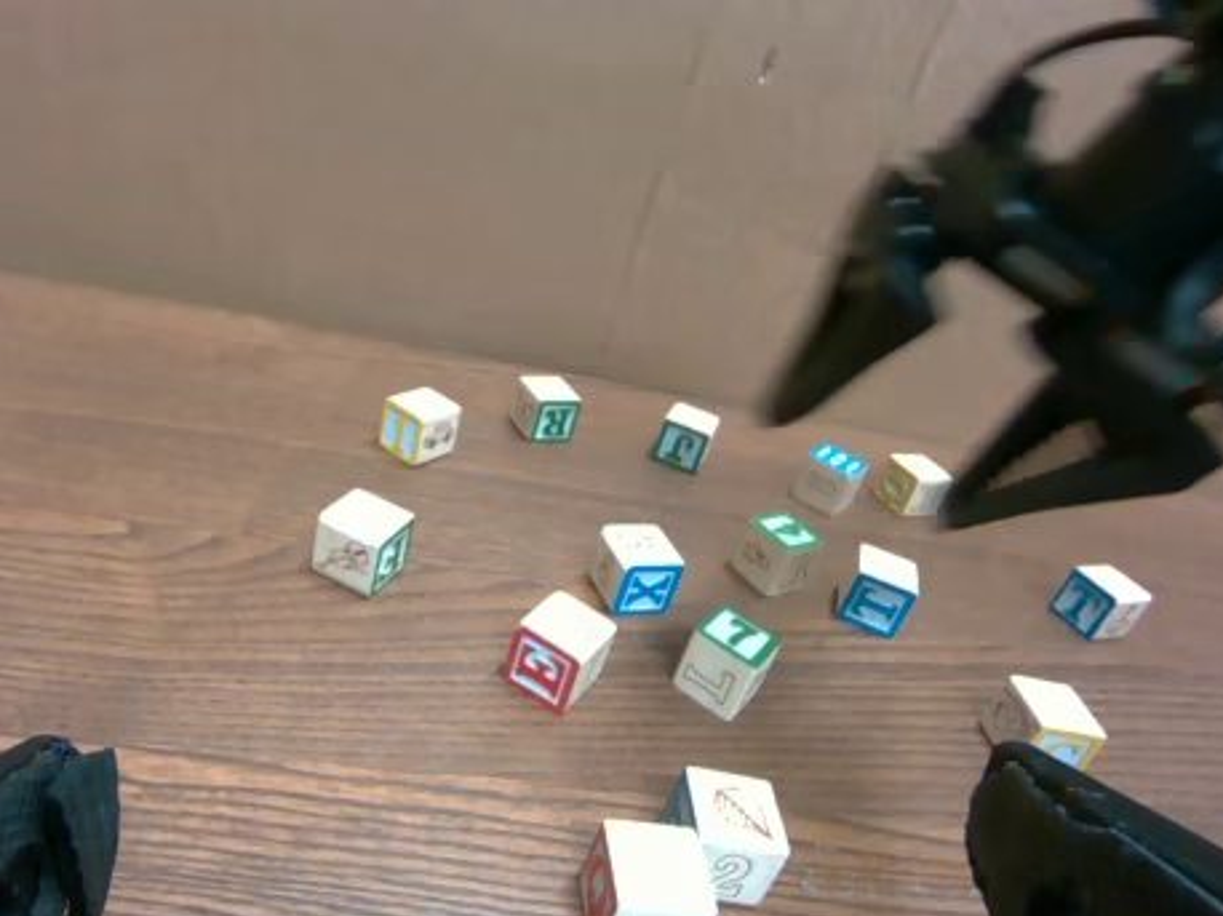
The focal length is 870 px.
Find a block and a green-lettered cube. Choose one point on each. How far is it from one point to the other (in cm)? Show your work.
Block: pixel (650, 903), depth ~ 24.2 cm
Green-lettered cube: pixel (548, 401), depth ~ 51.1 cm
Difference in the image plane ~ 16.7 cm
Depth difference = 51.1 - 24.2 = 26.9 cm
Total distance = sqrt(difference in the image plane**2 + depth difference**2) = sqrt(16.7**2 + 26.9**2) = 31.7 cm
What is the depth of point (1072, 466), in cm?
26.7
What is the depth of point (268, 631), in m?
0.341
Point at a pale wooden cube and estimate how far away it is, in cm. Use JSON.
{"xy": [719, 802], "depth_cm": 27.9}
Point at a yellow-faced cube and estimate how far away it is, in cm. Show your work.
Position in the image: (423, 415)
Opposite edges: (380, 425), (457, 425)
Size in the image = 457 - 380 = 77 px
True size ~ 4.2 cm
Distance from the camera = focal length * true size / size in the image = 870 * 4.2 / 77 = 47.5 cm
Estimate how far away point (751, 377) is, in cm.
64.9
